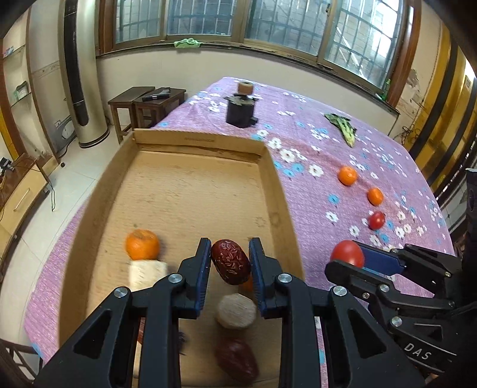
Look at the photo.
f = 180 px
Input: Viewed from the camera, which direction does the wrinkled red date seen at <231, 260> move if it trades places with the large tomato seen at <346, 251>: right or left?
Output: right
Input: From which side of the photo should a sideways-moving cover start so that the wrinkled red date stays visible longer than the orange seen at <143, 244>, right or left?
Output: left
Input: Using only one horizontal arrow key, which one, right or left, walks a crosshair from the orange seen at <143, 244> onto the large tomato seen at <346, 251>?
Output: right
